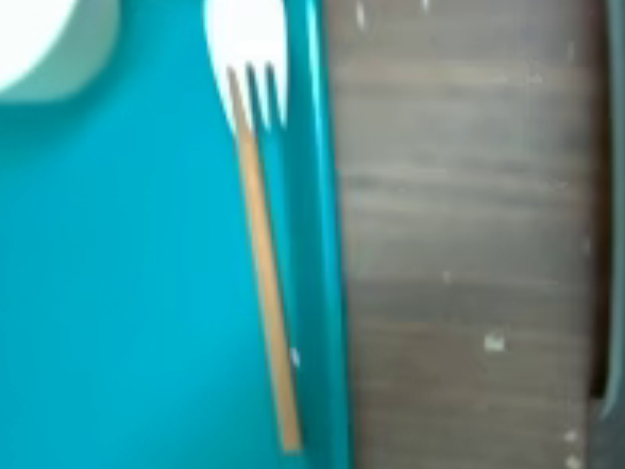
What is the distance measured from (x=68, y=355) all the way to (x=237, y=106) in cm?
10.3

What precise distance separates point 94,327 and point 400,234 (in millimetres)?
107

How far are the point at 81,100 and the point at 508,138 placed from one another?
0.459ft

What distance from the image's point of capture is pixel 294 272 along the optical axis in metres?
0.350

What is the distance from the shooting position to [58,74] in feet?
1.006

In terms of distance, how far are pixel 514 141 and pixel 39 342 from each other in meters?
0.170

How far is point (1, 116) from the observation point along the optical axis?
0.359 m

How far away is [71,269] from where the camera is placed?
35.6 centimetres

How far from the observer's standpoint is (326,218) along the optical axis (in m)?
0.337

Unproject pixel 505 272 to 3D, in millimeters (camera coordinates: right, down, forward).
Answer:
(59, 13, 350)

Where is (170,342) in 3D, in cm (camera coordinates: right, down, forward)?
(-4.9, 3.7, 35.4)

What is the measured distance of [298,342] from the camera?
34.8 cm

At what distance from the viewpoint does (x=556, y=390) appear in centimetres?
34.9

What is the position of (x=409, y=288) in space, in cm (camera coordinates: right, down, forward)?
(3.0, 1.8, 35.2)

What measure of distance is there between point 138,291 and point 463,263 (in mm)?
107

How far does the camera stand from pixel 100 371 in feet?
1.167

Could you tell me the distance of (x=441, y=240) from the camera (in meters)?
0.351

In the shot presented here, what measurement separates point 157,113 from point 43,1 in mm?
82
